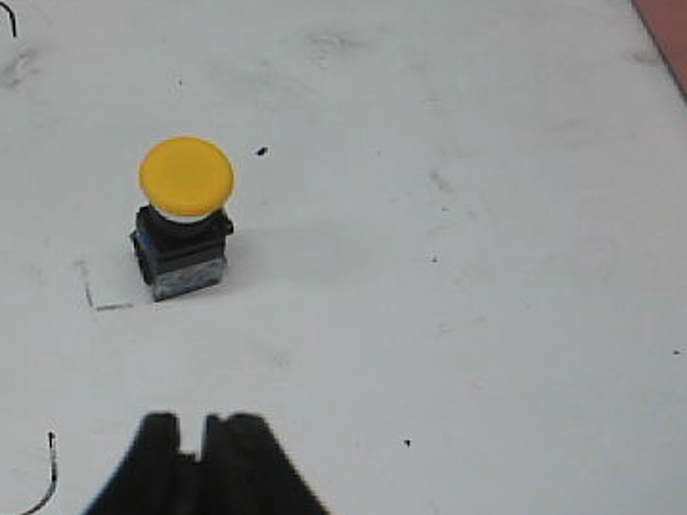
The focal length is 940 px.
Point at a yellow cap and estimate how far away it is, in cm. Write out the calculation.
Pixel: (184, 169)
Opposite edges: (140, 177), (232, 177)
Size in the image = 232 − 140 = 92 px
Real size ≈ 3.7 cm
Distance from the camera = focal length × real size / size in the image = 940 × 3.7 / 92 = 37.8 cm
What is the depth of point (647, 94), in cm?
51.7
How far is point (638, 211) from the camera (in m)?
0.48
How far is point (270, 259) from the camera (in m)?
0.45
